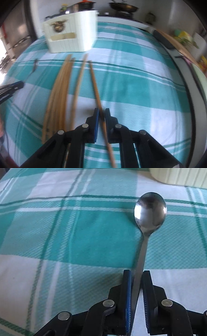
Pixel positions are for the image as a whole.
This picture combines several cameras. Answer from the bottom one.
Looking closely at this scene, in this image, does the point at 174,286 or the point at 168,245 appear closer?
the point at 174,286

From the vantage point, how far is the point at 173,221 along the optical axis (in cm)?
14.9

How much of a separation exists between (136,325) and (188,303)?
4.9 centimetres

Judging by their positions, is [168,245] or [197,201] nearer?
[168,245]

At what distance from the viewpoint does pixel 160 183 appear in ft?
0.607

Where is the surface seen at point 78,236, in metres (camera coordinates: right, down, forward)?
(-0.027, -0.016, 0.153)

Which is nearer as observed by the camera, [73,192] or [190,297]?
[190,297]

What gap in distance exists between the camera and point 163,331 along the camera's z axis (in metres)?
0.066

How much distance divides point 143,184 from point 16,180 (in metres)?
0.262

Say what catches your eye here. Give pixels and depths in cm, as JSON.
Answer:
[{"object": "teal-checked woven cloth", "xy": [46, 228], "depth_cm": 16.5}, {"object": "polished steel spoon", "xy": [149, 214], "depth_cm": 14.2}]

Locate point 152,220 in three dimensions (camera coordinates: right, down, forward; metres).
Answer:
(0.051, -0.032, 0.142)

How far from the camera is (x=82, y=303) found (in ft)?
0.392

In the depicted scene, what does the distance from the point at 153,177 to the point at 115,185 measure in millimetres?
63

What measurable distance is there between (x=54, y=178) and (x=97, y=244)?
6.24 inches

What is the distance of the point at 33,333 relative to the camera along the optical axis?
108 mm

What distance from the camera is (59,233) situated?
0.158m

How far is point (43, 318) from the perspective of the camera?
0.115 metres

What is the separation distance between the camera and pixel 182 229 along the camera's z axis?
0.468 ft
